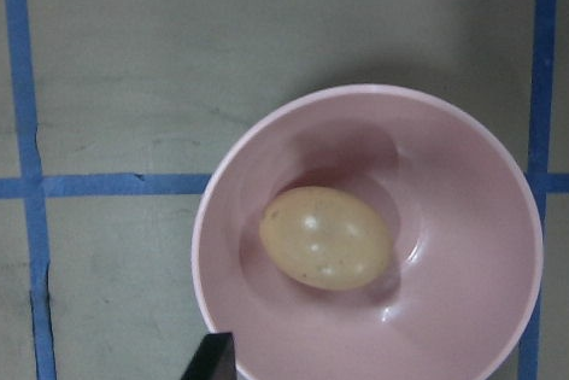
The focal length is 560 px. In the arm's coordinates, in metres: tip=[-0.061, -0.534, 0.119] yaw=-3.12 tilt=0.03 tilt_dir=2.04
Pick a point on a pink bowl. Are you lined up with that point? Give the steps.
Pink bowl: at (387, 351)
Going straight down, the gripper lands at: (384, 253)
Gap right in the picture ≈ 0.001 m
Gap up in the picture ≈ -0.047 m
Picture right, in the arm's axes = (cos(yaw), sin(yaw)) = (cos(-3.12), sin(-3.12)) = (-1.000, -0.022)
Picture up, in the arm's axes = (-sin(yaw), cos(yaw)) = (0.022, -1.000)
Move = gap right × picture right + gap up × picture up = 0.001 × (-1.000, -0.022) + (-0.047) × (0.022, -1.000) = (-0.002, 0.047) m
Goal = tip + move = (-0.061, -0.534) + (-0.002, 0.047) = (-0.063, -0.487) m
Distance to move = √((-0.002)² + 0.047²) = 0.047 m
Lined up (within 0.02 m)? 0.047 ≥ 0.02, so no
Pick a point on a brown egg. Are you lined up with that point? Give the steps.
Brown egg: at (326, 238)
Going straight down, the gripper lands at: (384, 253)
Gap right in the picture ≈ -0.025 m
Gap up in the picture ≈ 0.008 m
Picture right, in the arm's axes = (cos(yaw), sin(yaw)) = (cos(-3.12), sin(-3.12)) = (-1.000, -0.022)
Picture up, in the arm's axes = (-sin(yaw), cos(yaw)) = (0.022, -1.000)
Move = gap right × picture right + gap up × picture up = -0.025 × (-1.000, -0.022) + 0.008 × (0.022, -1.000) = (0.025, -0.007) m
Goal = tip + move = (-0.061, -0.534) + (0.025, -0.007) = (-0.036, -0.541) m
Distance to move = √(0.025² + (-0.007)²) = 0.026 m
Lined up (within 0.02 m)? 0.026 ≥ 0.02, so no
